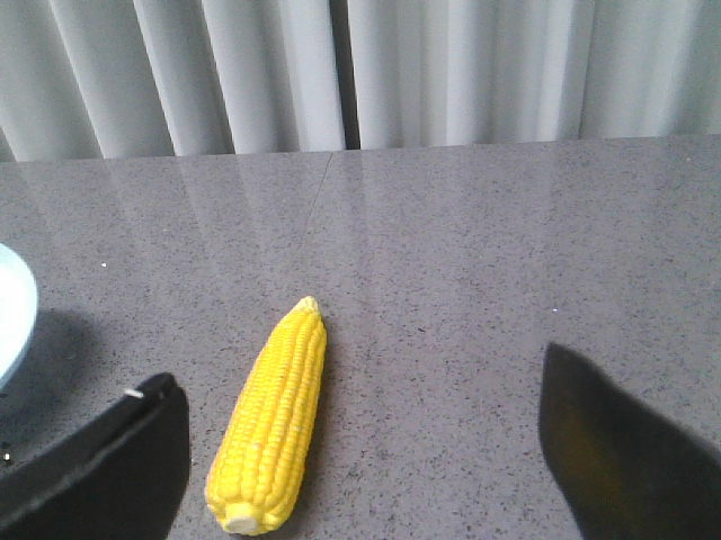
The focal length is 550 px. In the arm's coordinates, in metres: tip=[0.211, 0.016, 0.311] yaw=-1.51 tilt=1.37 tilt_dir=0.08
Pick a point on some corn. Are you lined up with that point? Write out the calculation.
Corn: at (259, 466)
Going straight down, the gripper lands: below the image
Gap right in the image ~ -0.073 m
Gap up in the image ~ 0.106 m
Image right, in the arm's axes = (cos(yaw), sin(yaw)) = (cos(-1.51), sin(-1.51)) = (0.061, -0.998)
Image up, in the arm's axes = (-sin(yaw), cos(yaw)) = (0.998, 0.061)
Move = gap right * image right + gap up * image up = -0.073 * (0.061, -0.998) + 0.106 * (0.998, 0.061) = (0.101, 0.079) m
New position = tip + move = (0.211, 0.016) + (0.101, 0.079) = (0.312, 0.095) m
Length of the move = sqrt(0.101**2 + 0.079**2) = 0.128 m
Lined up (within 0.02 m)? 0.128 >= 0.02, so no
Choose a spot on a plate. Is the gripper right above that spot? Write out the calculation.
Plate: at (18, 291)
Going straight down, the gripper lands: below the image
Gap right in the image ~ -0.251 m
Gap up in the image ~ 0.234 m
Image right, in the arm's axes = (cos(yaw), sin(yaw)) = (cos(-1.51), sin(-1.51)) = (0.061, -0.998)
Image up, in the arm's axes = (-sin(yaw), cos(yaw)) = (0.998, 0.061)
Move = gap right * image right + gap up * image up = -0.251 * (0.061, -0.998) + 0.234 * (0.998, 0.061) = (0.218, 0.265) m
New position = tip + move = (0.211, 0.016) + (0.218, 0.265) = (0.429, 0.281) m
Length of the move = sqrt(0.218**2 + 0.265**2) = 0.343 m
Lined up (within 0.02 m)? 0.343 >= 0.02, so no
